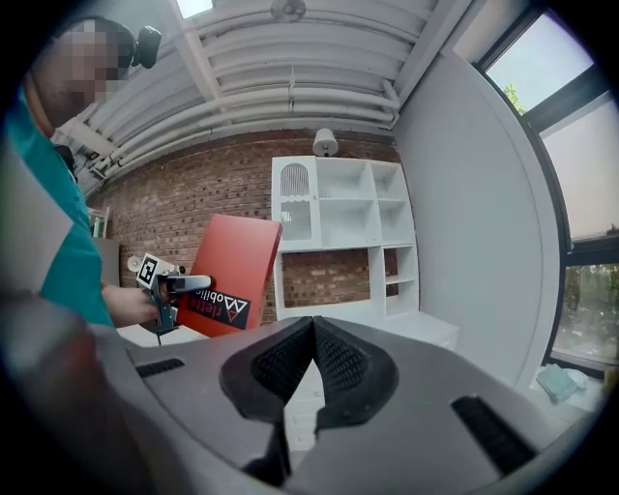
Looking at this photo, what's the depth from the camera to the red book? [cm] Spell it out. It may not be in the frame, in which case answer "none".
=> twenty-six centimetres
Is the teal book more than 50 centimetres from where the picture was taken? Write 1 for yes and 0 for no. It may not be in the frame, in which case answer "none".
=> none
